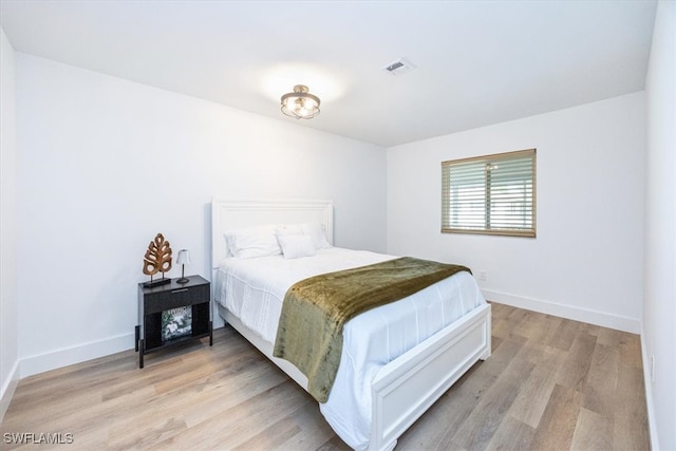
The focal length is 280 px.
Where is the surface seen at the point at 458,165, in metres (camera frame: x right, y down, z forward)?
(1.76, -0.88, 4.09)

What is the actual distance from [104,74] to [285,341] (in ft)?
8.75

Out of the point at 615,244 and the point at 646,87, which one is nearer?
the point at 646,87

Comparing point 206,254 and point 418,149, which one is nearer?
point 206,254

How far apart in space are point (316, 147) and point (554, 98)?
2.73 metres

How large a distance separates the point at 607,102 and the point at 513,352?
8.79 ft

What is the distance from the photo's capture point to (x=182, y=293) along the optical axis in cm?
239

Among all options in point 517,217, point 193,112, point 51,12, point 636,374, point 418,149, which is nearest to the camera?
point 51,12

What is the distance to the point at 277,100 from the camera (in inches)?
115

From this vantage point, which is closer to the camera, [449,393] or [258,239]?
[449,393]

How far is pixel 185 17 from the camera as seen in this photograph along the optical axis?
66.7 inches

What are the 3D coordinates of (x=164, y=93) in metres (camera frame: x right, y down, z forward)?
(-1.65, -1.25, 2.67)

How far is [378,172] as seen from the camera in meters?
4.88

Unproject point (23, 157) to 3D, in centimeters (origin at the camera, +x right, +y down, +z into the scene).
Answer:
(-232, -50, 208)

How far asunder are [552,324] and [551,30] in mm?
2782

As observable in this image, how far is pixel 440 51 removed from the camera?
2.03 m

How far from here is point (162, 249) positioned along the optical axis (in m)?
2.49

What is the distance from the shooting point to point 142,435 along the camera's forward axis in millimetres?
1545

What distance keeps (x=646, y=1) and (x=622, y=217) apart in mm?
2092

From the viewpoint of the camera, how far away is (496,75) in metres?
2.38

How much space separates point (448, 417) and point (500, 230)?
2.72 metres

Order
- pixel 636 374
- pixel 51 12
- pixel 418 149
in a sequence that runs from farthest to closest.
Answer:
pixel 418 149, pixel 636 374, pixel 51 12

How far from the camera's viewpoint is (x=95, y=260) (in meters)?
2.36
